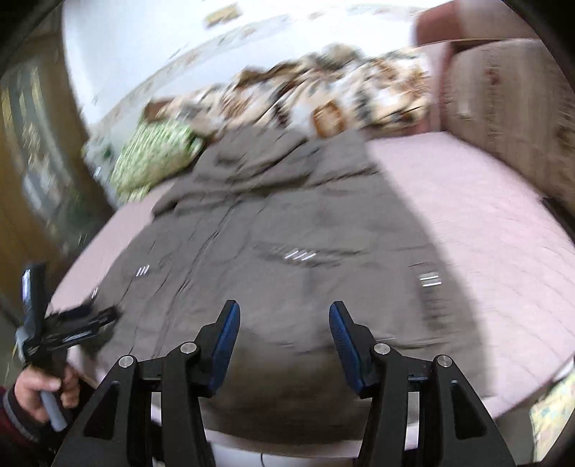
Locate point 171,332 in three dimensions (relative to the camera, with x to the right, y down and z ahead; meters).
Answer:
(-0.112, 0.085, 0.188)

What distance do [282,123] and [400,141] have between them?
357 mm

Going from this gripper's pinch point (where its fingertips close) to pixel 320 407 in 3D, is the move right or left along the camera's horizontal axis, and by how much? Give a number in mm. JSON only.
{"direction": "right", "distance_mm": 21}

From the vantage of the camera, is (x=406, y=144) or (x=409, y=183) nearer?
(x=409, y=183)

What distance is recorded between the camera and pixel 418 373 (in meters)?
0.062

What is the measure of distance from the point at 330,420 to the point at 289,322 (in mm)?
83

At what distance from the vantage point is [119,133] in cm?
92.4

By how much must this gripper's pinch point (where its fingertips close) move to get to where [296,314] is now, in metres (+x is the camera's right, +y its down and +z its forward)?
(0.009, 0.018, 0.042)

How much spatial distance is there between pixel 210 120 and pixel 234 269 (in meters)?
0.607

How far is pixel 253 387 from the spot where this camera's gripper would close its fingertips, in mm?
65

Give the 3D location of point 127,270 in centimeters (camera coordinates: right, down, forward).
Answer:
(-27.3, 4.1, 31.4)

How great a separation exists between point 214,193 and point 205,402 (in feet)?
1.139

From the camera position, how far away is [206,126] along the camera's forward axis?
0.614m

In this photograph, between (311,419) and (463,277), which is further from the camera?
(463,277)

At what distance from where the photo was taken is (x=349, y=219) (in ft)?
0.821

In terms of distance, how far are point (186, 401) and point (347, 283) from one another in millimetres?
156

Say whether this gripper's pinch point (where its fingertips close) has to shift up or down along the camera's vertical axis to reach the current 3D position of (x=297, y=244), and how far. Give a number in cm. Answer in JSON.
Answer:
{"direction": "up", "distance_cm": 3.9}

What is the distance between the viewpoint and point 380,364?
68 mm

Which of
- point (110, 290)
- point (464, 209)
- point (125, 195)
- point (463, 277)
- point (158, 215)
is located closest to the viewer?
point (463, 277)

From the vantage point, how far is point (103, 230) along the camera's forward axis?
708 mm

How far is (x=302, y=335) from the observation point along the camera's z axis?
154 mm

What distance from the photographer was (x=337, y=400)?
0.360 ft

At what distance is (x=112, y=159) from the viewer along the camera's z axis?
35.11 inches

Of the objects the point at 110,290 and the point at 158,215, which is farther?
the point at 158,215

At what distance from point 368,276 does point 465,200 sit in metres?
0.244

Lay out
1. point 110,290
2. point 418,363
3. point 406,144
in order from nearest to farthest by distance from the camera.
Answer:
point 418,363, point 110,290, point 406,144

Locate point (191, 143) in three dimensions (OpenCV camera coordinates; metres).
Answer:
(-0.314, -0.353, 0.643)
